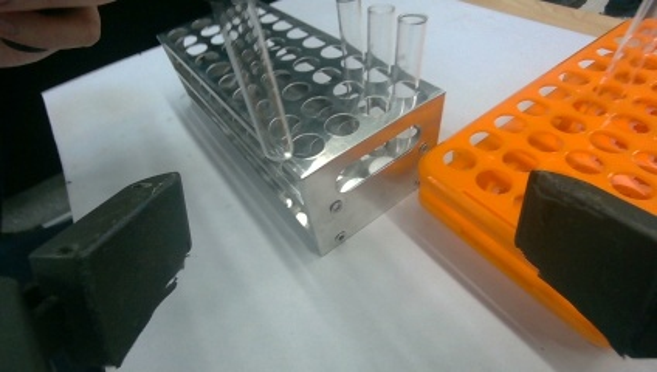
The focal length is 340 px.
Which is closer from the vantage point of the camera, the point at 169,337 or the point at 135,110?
the point at 169,337

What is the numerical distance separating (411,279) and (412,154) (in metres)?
0.08

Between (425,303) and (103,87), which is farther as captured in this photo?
(103,87)

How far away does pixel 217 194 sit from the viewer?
263 mm

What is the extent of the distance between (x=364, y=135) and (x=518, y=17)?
34.3 cm

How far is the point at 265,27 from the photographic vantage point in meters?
0.28

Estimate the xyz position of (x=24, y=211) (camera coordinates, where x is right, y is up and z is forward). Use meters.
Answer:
(-1.072, -0.091, 1.180)

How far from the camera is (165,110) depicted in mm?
350

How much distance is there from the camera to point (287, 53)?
0.805ft

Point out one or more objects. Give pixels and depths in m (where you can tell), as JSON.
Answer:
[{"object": "metal rack", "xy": [364, 163], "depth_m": 0.196}, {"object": "tube", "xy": [256, 78]}]

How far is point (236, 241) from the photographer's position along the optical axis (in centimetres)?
23.1

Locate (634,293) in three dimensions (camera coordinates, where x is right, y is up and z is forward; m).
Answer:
(0.057, -0.020, 0.062)

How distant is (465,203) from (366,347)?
0.298 feet

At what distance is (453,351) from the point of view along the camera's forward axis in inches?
6.66

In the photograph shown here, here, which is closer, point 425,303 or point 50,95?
point 425,303

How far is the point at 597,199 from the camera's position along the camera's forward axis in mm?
69

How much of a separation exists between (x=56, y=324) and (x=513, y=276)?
18.6cm

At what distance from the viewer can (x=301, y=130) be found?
0.18 meters
